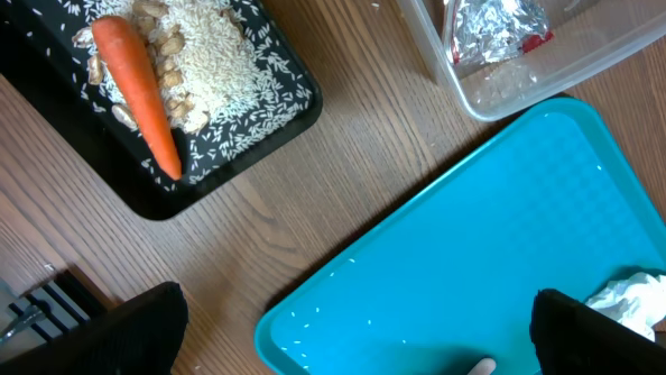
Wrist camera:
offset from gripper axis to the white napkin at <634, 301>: right 288mm / down 214mm
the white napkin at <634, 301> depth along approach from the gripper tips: 211mm
